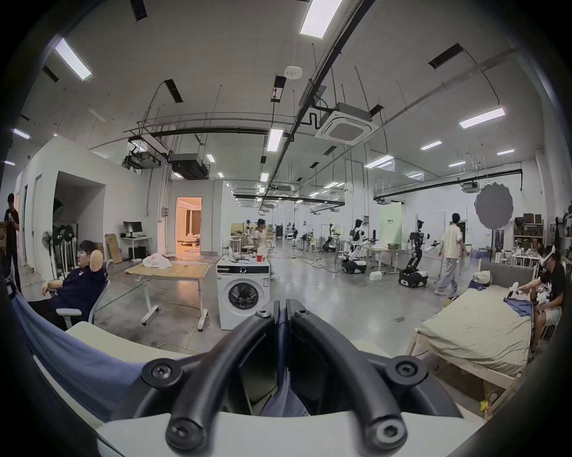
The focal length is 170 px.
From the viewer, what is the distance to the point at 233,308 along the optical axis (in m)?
1.767

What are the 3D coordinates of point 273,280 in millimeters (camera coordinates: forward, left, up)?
(4014, 307, -1260)

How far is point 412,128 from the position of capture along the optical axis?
4.678 m

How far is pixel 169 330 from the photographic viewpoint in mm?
1476

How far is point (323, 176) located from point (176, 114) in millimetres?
7641

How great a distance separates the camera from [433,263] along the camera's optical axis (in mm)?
3227

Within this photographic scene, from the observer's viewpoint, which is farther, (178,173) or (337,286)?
(178,173)

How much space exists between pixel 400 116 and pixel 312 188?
6.236 m

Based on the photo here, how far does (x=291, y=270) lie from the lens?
16.444 ft

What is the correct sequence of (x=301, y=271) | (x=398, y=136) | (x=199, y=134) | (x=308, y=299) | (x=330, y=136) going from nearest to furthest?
(x=308, y=299)
(x=330, y=136)
(x=301, y=271)
(x=398, y=136)
(x=199, y=134)

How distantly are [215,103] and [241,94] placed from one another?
0.895 metres

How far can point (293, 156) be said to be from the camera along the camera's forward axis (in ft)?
28.446

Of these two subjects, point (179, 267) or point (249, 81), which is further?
point (249, 81)

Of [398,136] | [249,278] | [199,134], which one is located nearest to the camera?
[249,278]

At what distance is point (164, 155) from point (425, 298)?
827.1cm

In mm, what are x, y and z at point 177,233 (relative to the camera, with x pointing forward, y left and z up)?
(6286, 4658, -203)

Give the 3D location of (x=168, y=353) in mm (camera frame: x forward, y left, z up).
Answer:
(603, 637, -679)

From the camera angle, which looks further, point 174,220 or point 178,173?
point 174,220

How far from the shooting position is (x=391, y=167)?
25.086ft

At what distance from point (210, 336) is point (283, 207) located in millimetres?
7641

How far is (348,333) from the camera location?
1.758 metres

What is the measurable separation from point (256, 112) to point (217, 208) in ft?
12.976

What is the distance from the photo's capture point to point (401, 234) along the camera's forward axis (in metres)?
4.159
